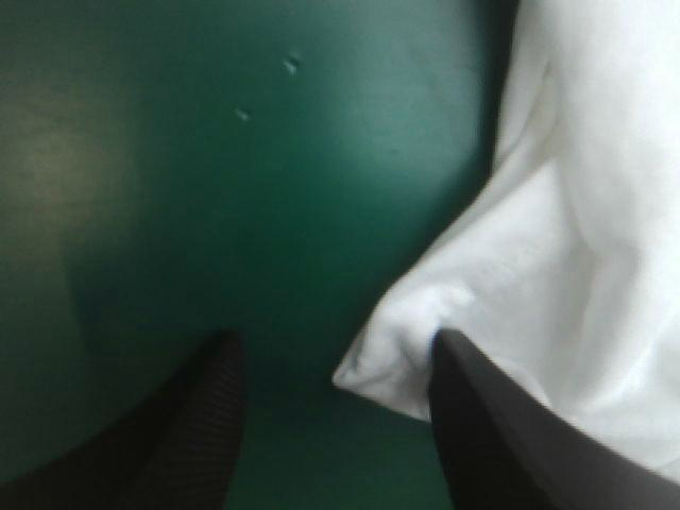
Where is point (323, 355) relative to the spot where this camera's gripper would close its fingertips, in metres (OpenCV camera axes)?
(-0.004, -0.002, 0.000)

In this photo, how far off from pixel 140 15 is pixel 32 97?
0.025m

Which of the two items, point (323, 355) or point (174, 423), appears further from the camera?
point (323, 355)

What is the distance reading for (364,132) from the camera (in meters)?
0.105

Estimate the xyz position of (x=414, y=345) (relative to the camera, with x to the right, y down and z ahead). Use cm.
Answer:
(1.8, 2.6, 11.7)

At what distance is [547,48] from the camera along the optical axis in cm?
9.7

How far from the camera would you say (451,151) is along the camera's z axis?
10.8 centimetres

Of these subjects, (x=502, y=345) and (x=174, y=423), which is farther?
(x=502, y=345)

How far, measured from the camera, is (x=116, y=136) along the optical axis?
10.0cm

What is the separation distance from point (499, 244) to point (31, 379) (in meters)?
0.105

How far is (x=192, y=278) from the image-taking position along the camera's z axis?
0.111 meters

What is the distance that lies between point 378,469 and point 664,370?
71 millimetres

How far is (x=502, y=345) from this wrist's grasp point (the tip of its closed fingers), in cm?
3.7

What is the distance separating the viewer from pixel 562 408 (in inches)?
4.78

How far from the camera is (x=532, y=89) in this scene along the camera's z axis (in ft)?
0.334

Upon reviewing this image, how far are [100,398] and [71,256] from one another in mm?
35

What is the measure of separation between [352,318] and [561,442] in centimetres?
5.3

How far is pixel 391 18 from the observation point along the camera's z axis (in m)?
0.098

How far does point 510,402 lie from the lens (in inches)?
3.37

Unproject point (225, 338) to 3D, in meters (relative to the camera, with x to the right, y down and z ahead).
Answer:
(-0.023, 0.023, 0.109)

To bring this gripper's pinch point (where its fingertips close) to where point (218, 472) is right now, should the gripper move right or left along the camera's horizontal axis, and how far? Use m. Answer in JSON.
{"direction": "left", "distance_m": 0.023}

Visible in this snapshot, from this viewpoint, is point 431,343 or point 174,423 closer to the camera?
point 174,423

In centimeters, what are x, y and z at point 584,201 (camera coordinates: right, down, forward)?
(4.9, -0.5, 10.4)

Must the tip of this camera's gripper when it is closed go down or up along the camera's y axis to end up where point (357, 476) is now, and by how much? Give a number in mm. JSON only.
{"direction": "down", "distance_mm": 31}

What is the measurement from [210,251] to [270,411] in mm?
42
